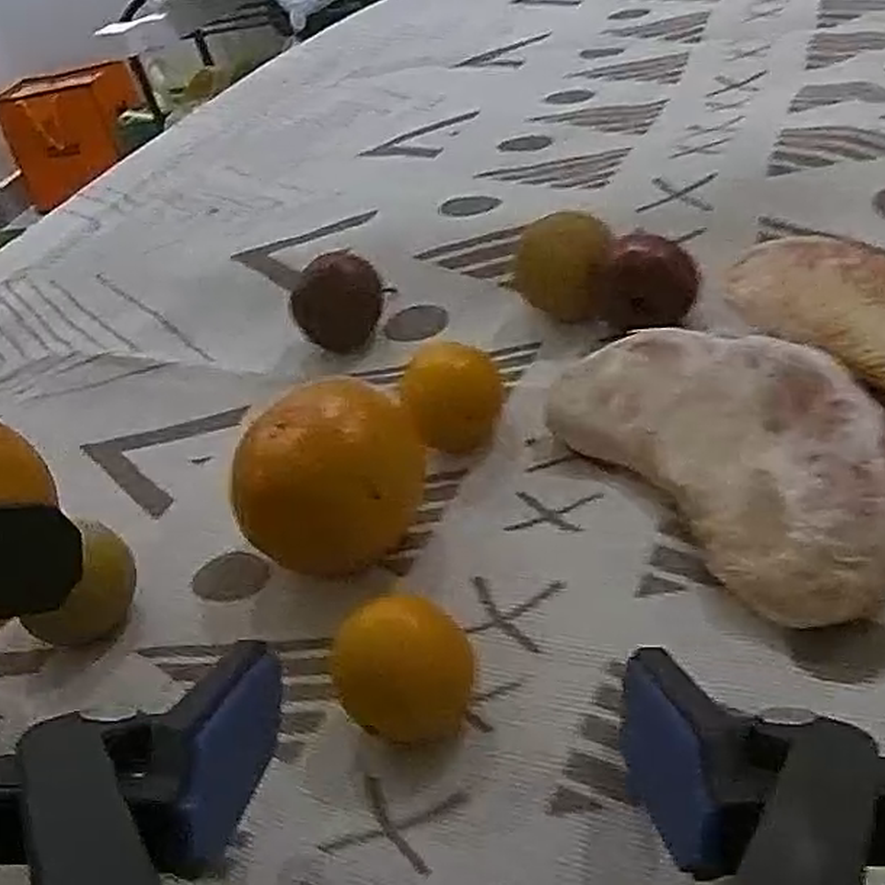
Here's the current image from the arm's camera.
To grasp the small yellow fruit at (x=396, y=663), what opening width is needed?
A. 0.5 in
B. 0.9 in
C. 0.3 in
B
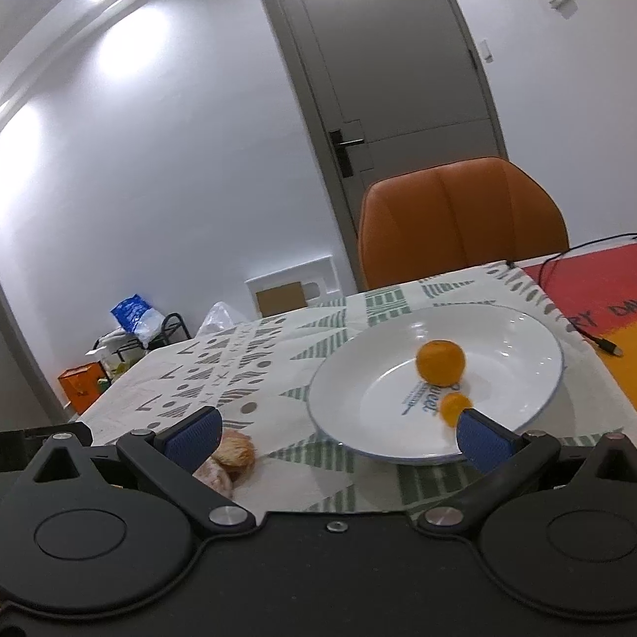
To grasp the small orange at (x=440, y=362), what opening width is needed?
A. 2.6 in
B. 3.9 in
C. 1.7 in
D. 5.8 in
C
